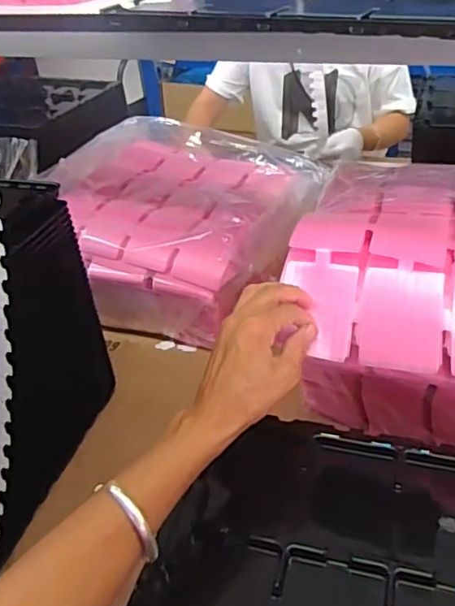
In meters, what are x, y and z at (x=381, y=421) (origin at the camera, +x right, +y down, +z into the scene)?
(0.183, 0.136, 0.683)

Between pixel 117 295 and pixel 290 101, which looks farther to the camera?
pixel 290 101

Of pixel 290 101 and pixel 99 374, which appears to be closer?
pixel 99 374

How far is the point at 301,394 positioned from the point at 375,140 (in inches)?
31.72

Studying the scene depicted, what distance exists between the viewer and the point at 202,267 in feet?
2.455

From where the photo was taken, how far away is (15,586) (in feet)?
1.196

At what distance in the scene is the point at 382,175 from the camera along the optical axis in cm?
68.9

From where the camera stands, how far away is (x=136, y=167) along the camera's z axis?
3.066 ft

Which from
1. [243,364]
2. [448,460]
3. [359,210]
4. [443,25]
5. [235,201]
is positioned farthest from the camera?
[235,201]

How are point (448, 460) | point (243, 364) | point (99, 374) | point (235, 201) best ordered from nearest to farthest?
point (243, 364), point (448, 460), point (99, 374), point (235, 201)

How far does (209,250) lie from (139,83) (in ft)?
7.249

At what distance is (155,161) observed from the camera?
95.6 centimetres

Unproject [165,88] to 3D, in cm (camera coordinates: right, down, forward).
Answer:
(-27.5, -96.0, 245.5)

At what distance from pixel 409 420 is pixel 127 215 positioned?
18.50 inches

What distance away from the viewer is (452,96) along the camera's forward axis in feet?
3.155

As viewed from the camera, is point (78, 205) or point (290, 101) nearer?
point (78, 205)

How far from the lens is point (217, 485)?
0.611m

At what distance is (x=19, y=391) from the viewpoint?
497mm

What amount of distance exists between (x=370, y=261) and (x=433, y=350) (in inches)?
4.18

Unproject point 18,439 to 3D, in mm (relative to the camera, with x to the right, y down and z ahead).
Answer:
(-171, 109, 509)

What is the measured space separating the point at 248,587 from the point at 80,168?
25.36 inches

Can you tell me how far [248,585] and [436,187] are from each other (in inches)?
17.91

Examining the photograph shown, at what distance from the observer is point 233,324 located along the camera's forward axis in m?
0.478
